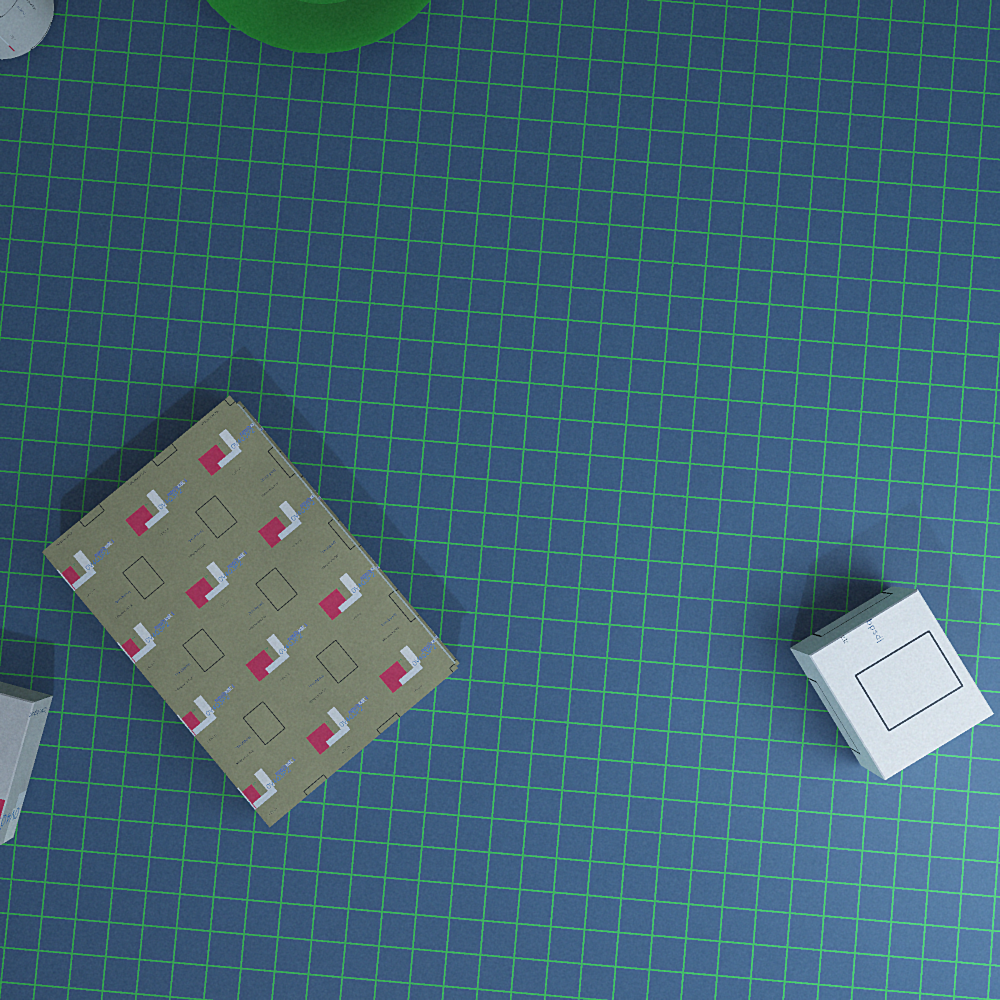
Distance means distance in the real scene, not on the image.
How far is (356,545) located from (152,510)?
0.12 meters

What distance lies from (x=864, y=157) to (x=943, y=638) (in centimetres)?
29.0

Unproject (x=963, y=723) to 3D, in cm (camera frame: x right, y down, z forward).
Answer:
(25.7, 12.4, 61.1)

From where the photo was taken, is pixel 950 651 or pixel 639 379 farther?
pixel 639 379

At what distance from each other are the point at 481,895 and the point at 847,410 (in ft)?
1.18

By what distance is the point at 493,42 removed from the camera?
66.8cm

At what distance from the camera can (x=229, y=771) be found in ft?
2.06

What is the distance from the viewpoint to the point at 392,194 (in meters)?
0.67

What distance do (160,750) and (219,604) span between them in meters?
0.10

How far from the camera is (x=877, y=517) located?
65.7cm

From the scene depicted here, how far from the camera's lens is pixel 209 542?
63.1 cm

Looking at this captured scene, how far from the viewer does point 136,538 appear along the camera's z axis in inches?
24.85

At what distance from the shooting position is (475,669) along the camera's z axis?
65.4 centimetres

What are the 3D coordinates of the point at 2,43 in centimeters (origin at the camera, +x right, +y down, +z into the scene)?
(-29.1, -26.7, 64.4)

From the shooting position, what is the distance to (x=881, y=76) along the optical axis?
2.189ft

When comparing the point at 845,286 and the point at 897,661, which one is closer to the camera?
the point at 897,661
